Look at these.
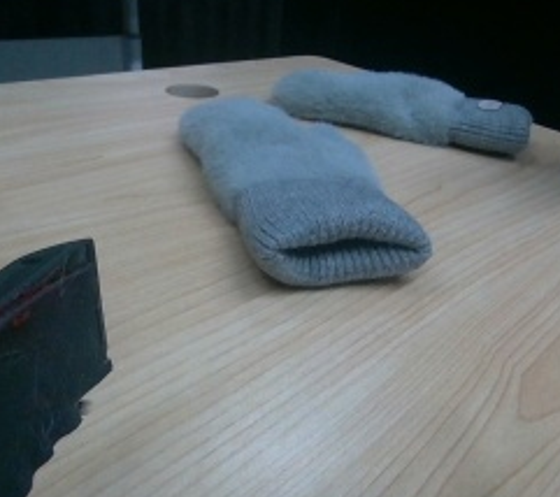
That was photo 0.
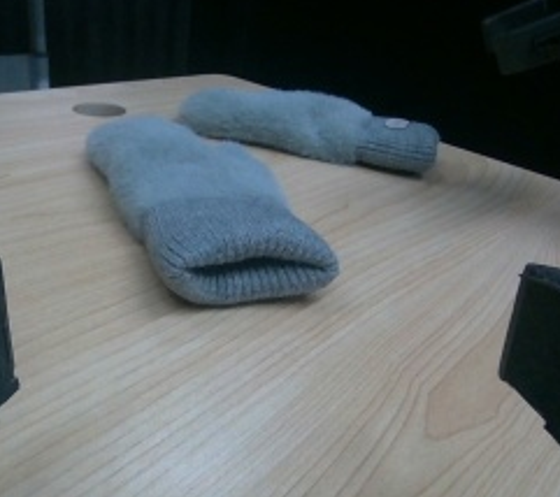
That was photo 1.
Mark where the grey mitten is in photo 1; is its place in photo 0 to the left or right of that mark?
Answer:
Right.
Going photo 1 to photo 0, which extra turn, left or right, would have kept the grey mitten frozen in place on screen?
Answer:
Right.
